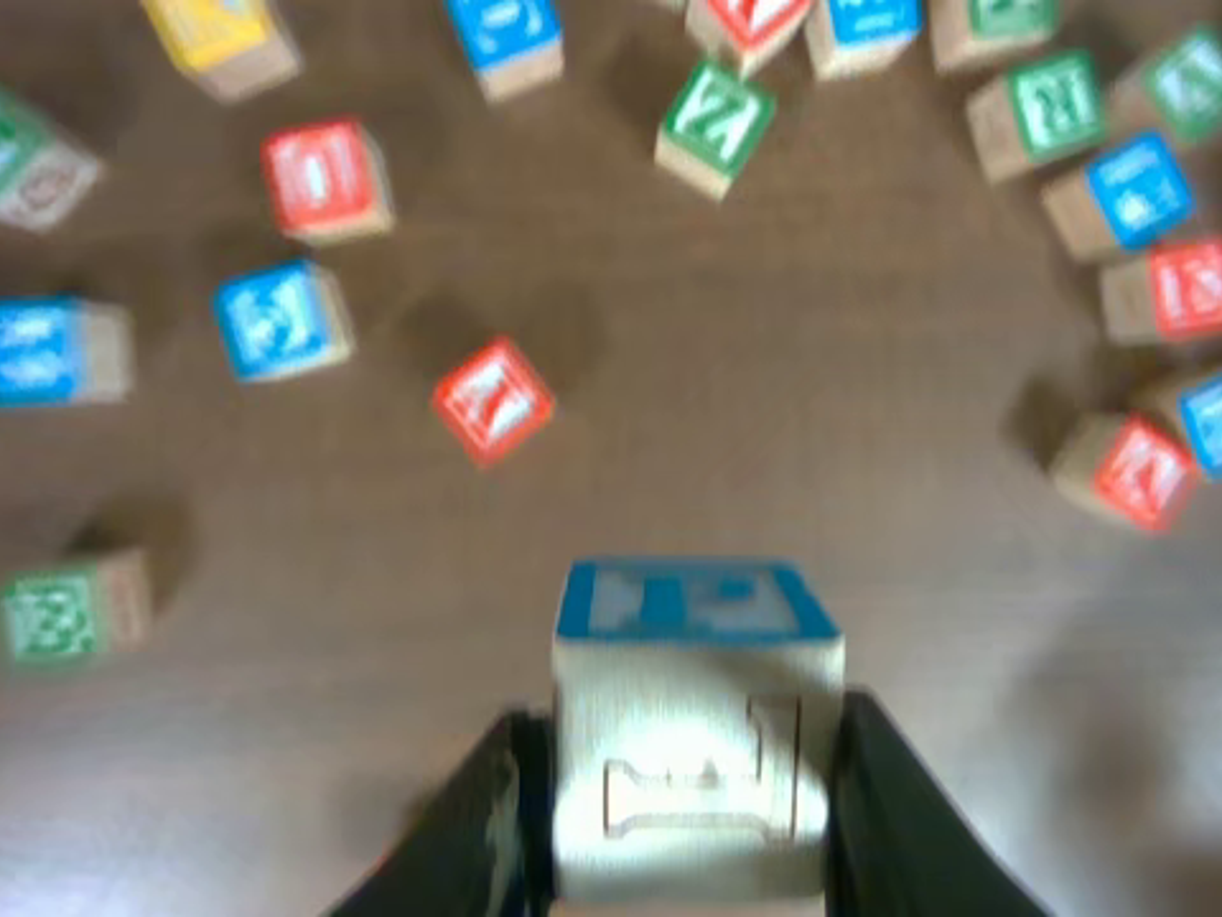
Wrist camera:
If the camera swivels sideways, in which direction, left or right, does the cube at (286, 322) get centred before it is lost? left
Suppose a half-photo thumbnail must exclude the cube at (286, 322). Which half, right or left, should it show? right
